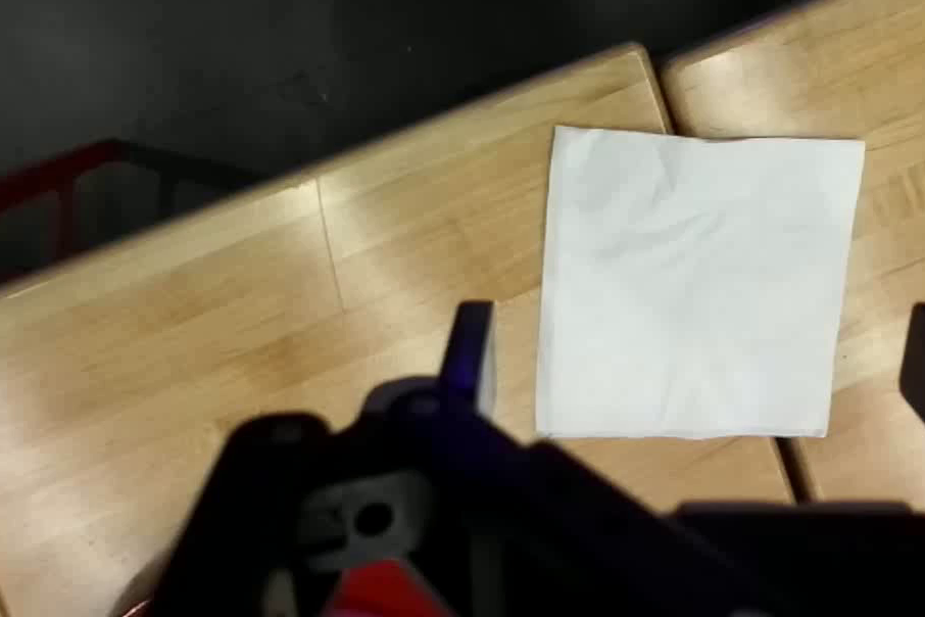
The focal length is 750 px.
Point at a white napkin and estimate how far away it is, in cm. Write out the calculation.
Pixel: (700, 290)
Edges: (542, 282), (843, 295)
Size in the image = √((843 - 542)² + (295 - 282)²) = 301 px
Physical size ≈ 16.6 cm
Distance from the camera = focal length · physical size / size in the image = 750 · 16.6 / 301 = 41.4 cm
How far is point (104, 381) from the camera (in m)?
0.368
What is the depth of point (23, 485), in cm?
37.4
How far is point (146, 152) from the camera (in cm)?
103.0
